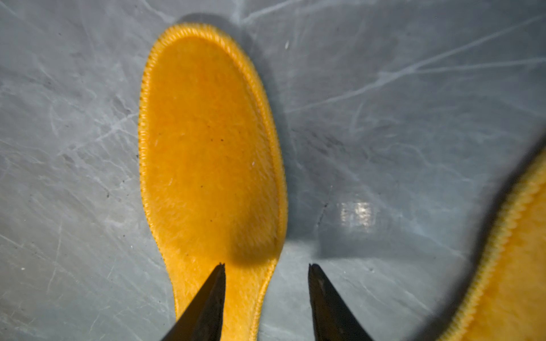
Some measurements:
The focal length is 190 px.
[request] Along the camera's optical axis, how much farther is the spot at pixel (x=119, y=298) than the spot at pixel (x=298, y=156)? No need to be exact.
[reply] 47 millimetres
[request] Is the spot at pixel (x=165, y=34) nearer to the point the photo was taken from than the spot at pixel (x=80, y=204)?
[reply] Yes
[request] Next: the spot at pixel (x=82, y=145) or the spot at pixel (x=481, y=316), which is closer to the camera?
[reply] The spot at pixel (x=481, y=316)
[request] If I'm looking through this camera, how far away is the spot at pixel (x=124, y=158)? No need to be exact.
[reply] 110 millimetres
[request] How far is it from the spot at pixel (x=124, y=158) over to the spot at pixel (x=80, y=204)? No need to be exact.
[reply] 50 millimetres
